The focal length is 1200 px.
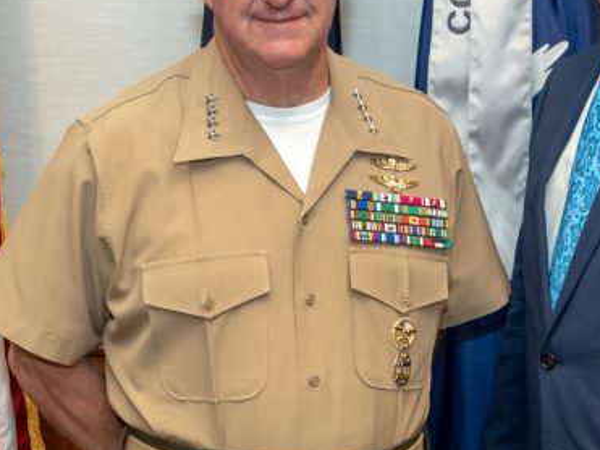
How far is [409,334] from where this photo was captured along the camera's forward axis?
5.21ft

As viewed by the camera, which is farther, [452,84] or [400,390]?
[452,84]

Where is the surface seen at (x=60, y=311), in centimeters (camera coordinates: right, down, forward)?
(-31, 11, 160)

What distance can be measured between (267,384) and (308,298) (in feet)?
0.39

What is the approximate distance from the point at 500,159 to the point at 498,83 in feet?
0.42

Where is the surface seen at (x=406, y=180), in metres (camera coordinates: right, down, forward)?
(0.15, -0.06, 1.64)

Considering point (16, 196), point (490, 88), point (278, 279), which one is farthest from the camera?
point (16, 196)

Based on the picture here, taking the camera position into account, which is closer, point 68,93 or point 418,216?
point 418,216

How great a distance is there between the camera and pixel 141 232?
61.3 inches

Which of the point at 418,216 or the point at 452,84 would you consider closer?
the point at 418,216

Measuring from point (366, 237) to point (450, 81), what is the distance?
54 centimetres

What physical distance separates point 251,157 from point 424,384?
1.27 ft

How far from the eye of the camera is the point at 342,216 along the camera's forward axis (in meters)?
1.58

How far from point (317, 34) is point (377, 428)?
51 centimetres

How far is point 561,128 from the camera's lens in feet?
5.34

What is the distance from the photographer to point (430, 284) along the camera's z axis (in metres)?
1.61

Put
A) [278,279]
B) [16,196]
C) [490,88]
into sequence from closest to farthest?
[278,279]
[490,88]
[16,196]

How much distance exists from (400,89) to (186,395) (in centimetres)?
53

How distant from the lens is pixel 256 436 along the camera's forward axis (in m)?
1.53

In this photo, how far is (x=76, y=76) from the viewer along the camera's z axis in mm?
2312

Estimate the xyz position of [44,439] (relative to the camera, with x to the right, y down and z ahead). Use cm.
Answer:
(-48, 40, 233)

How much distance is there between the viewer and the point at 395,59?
2262 mm

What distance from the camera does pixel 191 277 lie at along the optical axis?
154cm
